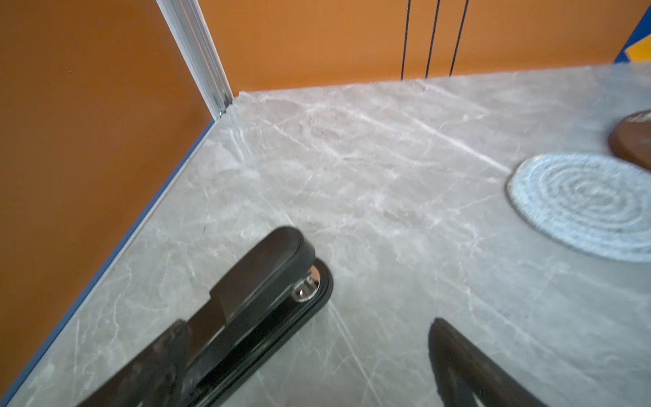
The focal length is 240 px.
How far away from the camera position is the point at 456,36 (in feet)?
1.184

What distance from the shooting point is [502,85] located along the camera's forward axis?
13.37 inches

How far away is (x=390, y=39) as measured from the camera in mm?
374

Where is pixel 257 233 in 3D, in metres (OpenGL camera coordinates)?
(-0.068, -0.027, -0.235)

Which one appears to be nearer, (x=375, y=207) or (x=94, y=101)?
(x=375, y=207)

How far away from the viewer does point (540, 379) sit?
0.150 metres

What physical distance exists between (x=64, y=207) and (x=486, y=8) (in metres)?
0.564

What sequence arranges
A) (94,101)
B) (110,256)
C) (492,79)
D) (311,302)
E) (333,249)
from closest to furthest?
1. (311,302)
2. (333,249)
3. (94,101)
4. (110,256)
5. (492,79)

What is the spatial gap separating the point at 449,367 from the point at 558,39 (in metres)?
0.463

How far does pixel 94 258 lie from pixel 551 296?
0.440 meters

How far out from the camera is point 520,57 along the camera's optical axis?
0.370 metres

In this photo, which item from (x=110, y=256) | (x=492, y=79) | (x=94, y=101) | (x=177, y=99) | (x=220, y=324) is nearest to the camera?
(x=220, y=324)

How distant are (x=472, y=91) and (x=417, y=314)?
301mm

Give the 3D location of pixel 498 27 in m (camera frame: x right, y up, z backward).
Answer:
(0.239, 0.229, -0.348)

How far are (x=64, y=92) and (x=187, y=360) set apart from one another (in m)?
0.314

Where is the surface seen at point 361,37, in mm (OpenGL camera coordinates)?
(54, 243, -376)

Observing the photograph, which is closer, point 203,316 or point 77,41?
point 203,316

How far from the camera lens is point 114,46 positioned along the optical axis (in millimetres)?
281

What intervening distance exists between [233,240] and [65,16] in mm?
285

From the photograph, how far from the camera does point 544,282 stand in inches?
7.09

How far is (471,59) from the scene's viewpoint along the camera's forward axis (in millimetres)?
379

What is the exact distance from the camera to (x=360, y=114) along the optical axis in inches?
13.42

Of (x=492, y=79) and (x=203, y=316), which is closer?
(x=203, y=316)
